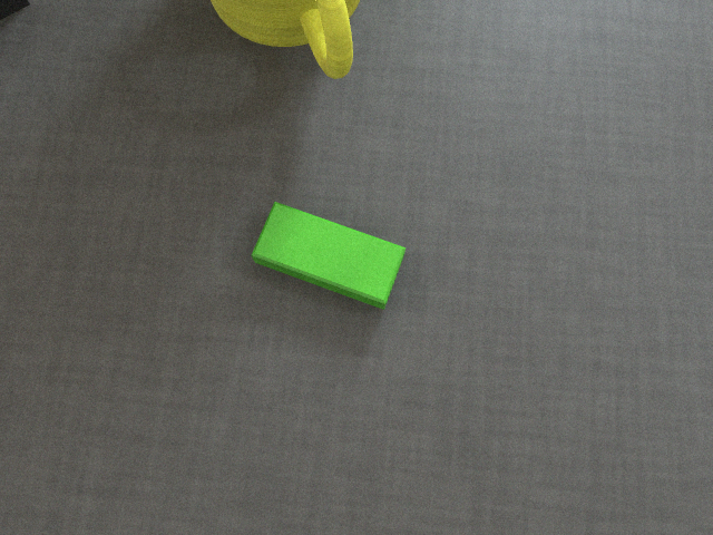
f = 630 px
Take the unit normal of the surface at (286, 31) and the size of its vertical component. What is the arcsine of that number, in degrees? 6 degrees
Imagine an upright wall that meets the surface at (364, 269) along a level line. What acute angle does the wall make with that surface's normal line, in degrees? 0 degrees
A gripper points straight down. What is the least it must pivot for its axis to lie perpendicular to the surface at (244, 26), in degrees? 84 degrees
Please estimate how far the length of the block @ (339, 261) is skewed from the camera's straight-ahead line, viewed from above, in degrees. 69 degrees
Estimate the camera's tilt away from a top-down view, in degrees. 15 degrees
